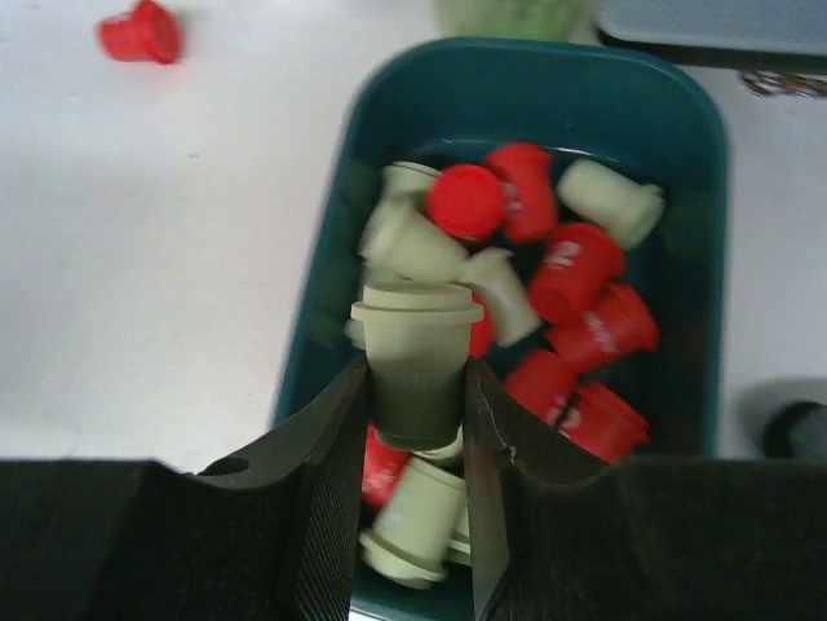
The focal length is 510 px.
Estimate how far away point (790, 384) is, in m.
0.243
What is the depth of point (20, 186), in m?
0.315
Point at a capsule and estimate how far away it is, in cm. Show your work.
Position in the image: (575, 271)
Opposite edges: (536, 310), (605, 231)
Span in the image = sqrt((605 - 536)^2 + (310 - 231)^2) = 105 px
True span: about 4.8 cm
Depth = focal length * true span / span in the image = 510 * 4.8 / 105 = 23.3 cm
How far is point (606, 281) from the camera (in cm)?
23.5
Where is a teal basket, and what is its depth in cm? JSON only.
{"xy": [708, 181], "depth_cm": 21.0}
